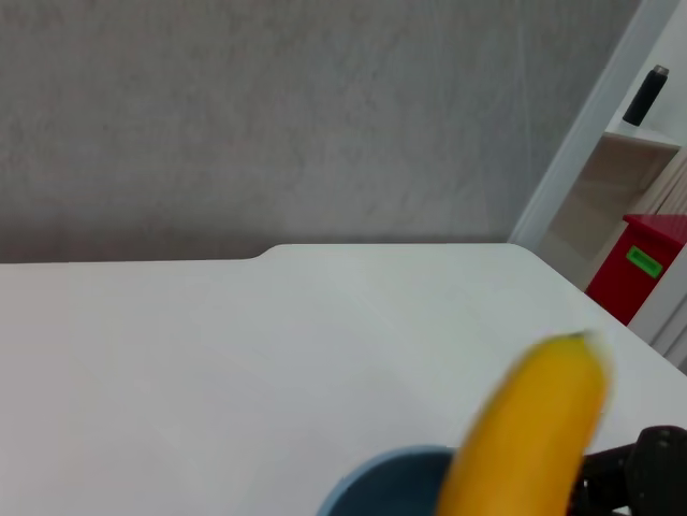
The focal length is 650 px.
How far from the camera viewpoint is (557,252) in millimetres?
2095

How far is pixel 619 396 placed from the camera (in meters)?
0.636

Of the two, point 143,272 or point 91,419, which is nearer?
point 91,419

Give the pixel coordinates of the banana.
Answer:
(530, 430)

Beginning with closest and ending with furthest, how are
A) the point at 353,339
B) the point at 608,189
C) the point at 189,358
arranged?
the point at 189,358 < the point at 353,339 < the point at 608,189

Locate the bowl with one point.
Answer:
(392, 484)

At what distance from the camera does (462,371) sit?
1.955ft

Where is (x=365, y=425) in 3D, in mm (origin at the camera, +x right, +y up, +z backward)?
(22, -125, -496)

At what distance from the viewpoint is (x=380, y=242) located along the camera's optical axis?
79.4 centimetres

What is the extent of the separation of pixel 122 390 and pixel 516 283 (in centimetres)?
51.0

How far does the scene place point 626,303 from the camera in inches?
68.82

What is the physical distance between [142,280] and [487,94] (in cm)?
42.1

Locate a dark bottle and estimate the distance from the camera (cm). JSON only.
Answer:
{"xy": [645, 94], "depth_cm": 190.8}

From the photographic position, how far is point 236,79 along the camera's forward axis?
573 millimetres

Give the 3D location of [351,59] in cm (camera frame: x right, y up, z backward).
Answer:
(1.4, 18.8, -61.4)

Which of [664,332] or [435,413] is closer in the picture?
[435,413]

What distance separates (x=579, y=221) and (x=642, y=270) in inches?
14.31

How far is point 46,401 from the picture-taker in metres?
0.422

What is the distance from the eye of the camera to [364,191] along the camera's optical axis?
730 millimetres

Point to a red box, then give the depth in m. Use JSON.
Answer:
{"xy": [643, 264], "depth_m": 1.710}

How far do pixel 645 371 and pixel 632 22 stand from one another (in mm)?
396
